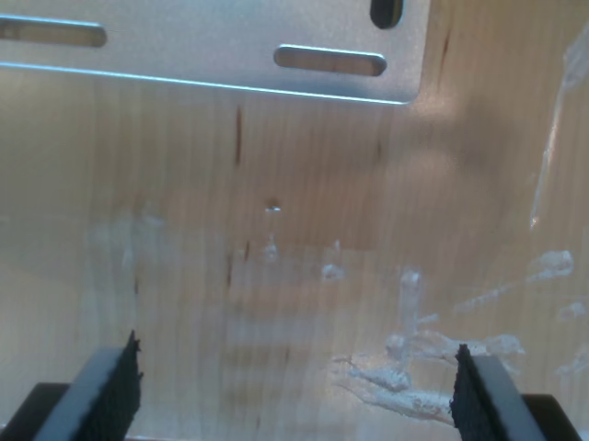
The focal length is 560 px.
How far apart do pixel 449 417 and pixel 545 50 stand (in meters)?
0.117

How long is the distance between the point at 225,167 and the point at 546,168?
3.81 inches

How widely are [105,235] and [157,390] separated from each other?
0.051 meters

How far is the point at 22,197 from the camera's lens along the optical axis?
0.164 meters

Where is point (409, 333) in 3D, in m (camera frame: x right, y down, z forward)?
(0.034, 0.036, 0.177)

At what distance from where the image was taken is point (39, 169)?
0.534 feet

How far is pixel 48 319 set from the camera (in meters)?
0.171

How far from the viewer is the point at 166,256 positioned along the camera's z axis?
169 millimetres

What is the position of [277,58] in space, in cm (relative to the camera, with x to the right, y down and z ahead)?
(-0.7, -4.4, 15.5)

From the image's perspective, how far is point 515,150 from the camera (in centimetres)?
16.9

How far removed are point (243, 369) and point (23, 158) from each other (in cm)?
9.0

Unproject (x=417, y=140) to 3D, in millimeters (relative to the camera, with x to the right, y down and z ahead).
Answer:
(35, -23, 167)

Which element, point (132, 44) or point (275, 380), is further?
point (275, 380)

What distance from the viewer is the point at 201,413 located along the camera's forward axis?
0.178 meters

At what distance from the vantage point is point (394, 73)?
6.21 inches

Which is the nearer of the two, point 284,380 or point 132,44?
point 132,44

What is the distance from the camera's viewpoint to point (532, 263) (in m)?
0.175

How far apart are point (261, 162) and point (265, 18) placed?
0.130ft

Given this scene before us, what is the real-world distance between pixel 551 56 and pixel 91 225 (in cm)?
14.4

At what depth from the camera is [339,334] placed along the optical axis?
176mm
